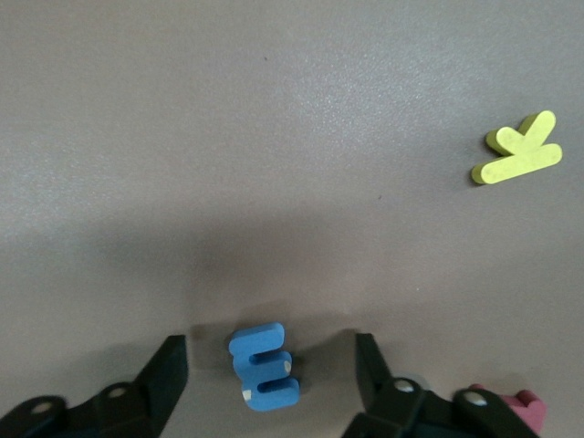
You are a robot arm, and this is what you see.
Operator: Estimate the distance between the camera and pixel column 259, row 174.
Robot: 0.148 meters.
Operator: What is the depth value of pixel column 437, row 119?
Robot: 0.146 meters.
Operator: Estimate the true distance between pixel column 424, row 417 and pixel column 159, row 140.
Robot: 0.137 meters.
Operator: Pixel column 424, row 417: less than 0.2 meters from camera?
Robot: Yes.
Operator: What's the z-distance of pixel column 405, row 144 from the camera?
Robot: 0.148 meters.
